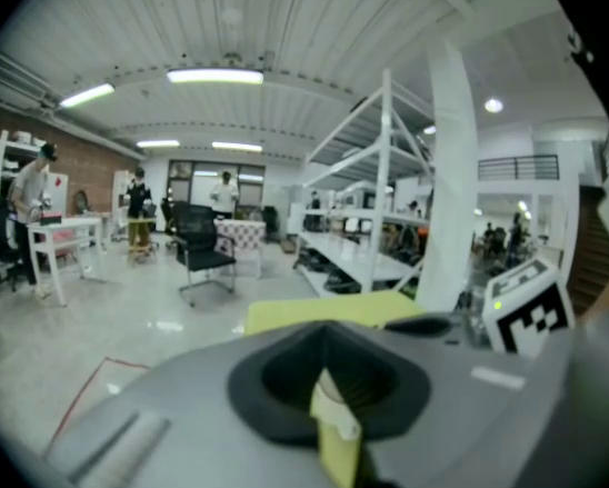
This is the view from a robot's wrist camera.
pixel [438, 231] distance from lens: 0.88 metres
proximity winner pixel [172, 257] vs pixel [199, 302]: pixel [199, 302]
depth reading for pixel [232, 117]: 2.84 metres
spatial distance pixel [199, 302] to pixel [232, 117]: 3.46 metres
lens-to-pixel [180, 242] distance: 1.39 metres
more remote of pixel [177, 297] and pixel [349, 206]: pixel [177, 297]
